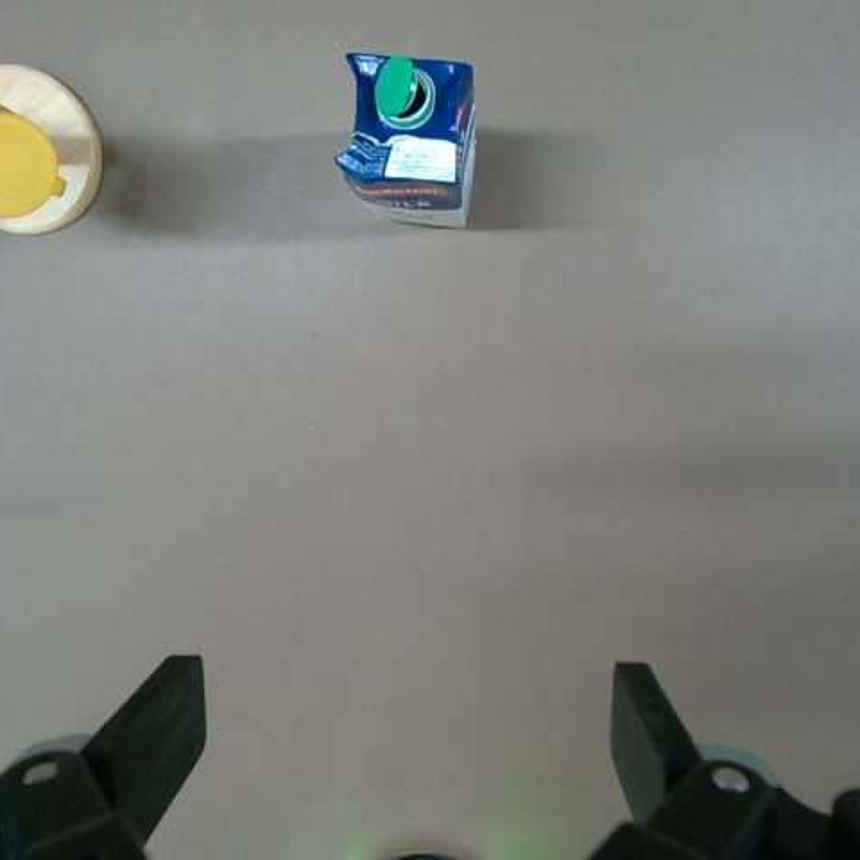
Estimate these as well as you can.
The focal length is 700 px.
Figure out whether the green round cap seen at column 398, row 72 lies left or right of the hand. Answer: Left
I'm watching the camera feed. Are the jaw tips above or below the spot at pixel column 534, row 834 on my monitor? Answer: Above
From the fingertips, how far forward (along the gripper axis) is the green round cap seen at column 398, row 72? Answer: Approx. 227 millimeters
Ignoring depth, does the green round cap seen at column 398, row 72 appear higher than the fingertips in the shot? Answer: Yes
